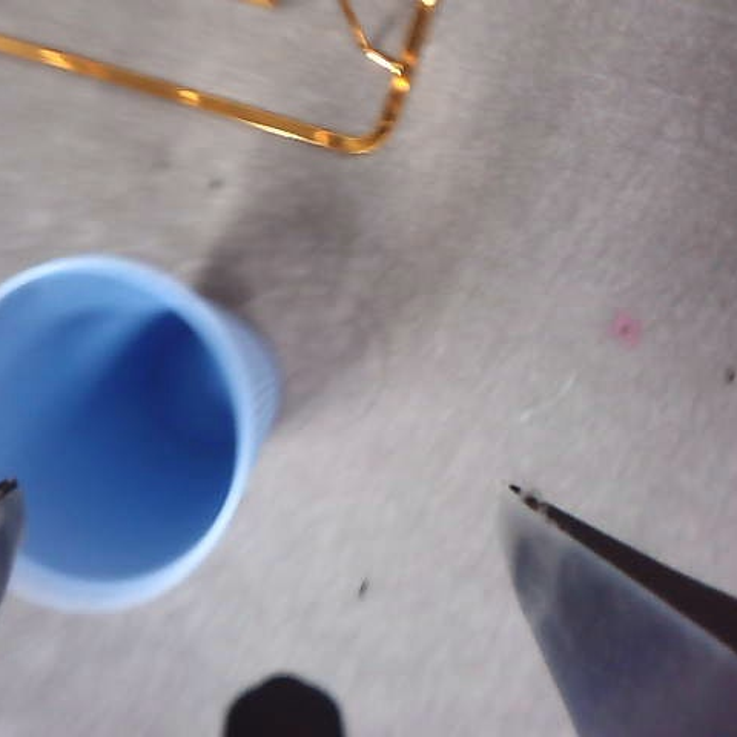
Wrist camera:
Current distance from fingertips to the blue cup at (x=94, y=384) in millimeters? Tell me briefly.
The fingertips are 137 millimeters from the blue cup at (x=94, y=384).
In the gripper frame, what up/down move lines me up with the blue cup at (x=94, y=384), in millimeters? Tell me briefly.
Move 21 millimeters down.
